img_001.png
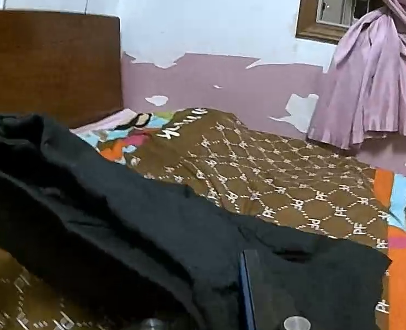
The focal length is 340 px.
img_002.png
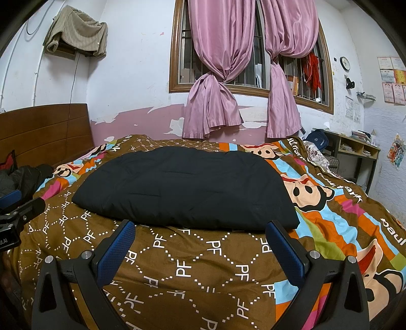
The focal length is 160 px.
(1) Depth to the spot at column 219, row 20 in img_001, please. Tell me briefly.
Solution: 143.1 centimetres from the camera.
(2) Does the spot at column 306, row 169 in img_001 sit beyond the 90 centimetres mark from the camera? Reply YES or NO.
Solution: YES
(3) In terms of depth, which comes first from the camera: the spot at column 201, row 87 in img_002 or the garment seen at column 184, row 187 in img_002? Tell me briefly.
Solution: The garment seen at column 184, row 187 in img_002 is closest.
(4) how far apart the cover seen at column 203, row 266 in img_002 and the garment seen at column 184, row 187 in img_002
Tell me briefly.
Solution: My estimate is 15.0 centimetres.
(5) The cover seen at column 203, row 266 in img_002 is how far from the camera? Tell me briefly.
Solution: Approximately 24.1 centimetres.
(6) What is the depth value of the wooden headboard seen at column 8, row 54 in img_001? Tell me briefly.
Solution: I'd say 102.3 centimetres.
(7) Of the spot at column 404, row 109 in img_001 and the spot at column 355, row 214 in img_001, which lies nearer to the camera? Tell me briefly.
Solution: The spot at column 355, row 214 in img_001, by the look of it.
